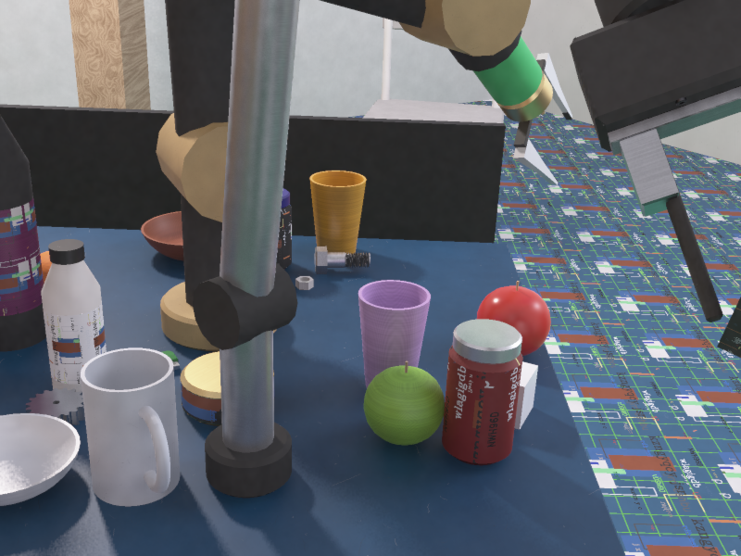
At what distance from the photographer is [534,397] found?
33.05 inches

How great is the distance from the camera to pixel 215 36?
0.798 m

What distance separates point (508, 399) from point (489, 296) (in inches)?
8.41

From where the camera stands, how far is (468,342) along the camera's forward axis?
69.4cm

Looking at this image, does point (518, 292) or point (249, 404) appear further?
point (518, 292)

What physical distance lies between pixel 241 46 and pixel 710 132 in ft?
13.526

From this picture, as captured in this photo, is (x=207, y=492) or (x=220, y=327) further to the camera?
(x=207, y=492)

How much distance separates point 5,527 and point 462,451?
0.359m

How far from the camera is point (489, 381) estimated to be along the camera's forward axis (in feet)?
2.276

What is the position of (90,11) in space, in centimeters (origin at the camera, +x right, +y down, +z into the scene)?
(-77.8, -74.0, 241.0)

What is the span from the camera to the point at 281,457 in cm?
68.0

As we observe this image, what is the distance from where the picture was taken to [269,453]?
67.8cm

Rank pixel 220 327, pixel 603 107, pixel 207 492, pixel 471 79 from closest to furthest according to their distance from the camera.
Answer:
1. pixel 603 107
2. pixel 220 327
3. pixel 207 492
4. pixel 471 79

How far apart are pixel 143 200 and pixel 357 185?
44.8cm

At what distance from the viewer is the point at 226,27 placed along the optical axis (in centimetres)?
80.1

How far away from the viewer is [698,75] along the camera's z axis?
39.1 centimetres

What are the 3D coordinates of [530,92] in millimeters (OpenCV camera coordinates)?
(172, -200, 933)
